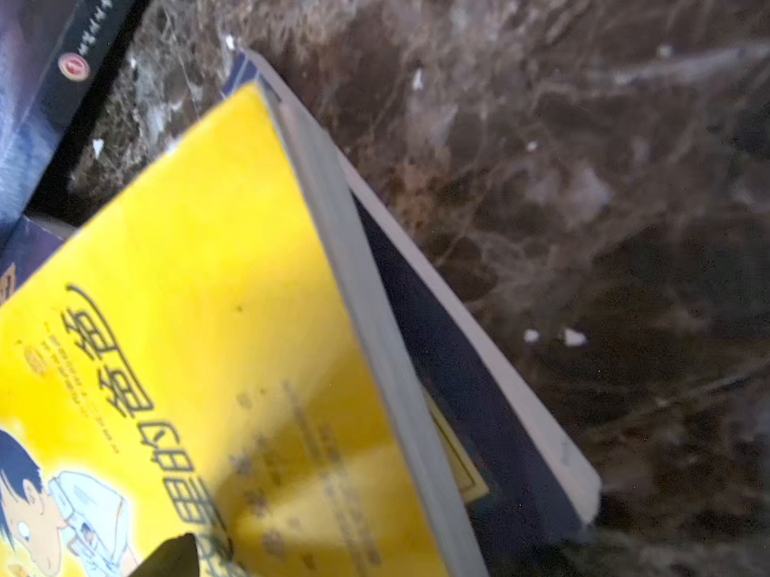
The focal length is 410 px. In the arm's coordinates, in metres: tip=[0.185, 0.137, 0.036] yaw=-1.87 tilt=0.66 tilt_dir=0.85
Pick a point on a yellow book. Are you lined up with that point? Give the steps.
Yellow book: pixel (185, 388)
Going straight down, the gripper lands at: (346, 561)
Gap right in the image ≈ -0.030 m
Gap up in the image ≈ 0.038 m
Image right, in the arm's axes = (cos(yaw), sin(yaw)) = (cos(-1.87), sin(-1.87)) = (-0.295, -0.956)
Image up, in the arm's axes = (-sin(yaw), cos(yaw)) = (0.956, -0.295)
Move = gap right · image right + gap up · image up = -0.030 · (-0.295, -0.956) + 0.038 · (0.956, -0.295) = (0.045, 0.017) m
Goal = tip + move = (0.185, 0.137) + (0.045, 0.017) = (0.230, 0.154) m
Length of the move = √(0.045² + 0.017²) = 0.048 m
Lined up (within 0.02 m)? 0.048 ≥ 0.02, so no
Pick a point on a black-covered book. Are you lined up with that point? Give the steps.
Black-covered book: pixel (11, 20)
Going straight down, the gripper lands at: (346, 561)
Gap right in the image ≈ -0.152 m
Gap up in the image ≈ 0.141 m
Image right, in the arm's axes = (cos(yaw), sin(yaw)) = (cos(-1.87), sin(-1.87)) = (-0.295, -0.956)
Image up, in the arm's axes = (-sin(yaw), cos(yaw)) = (0.956, -0.295)
Move = gap right · image right + gap up · image up = -0.152 · (-0.295, -0.956) + 0.141 · (0.956, -0.295) = (0.180, 0.104) m
Goal = tip + move = (0.185, 0.137) + (0.180, 0.104) = (0.365, 0.241) m
Length of the move = √(0.180² + 0.104²) = 0.208 m
Lined up (within 0.02 m)? 0.208 ≥ 0.02, so no
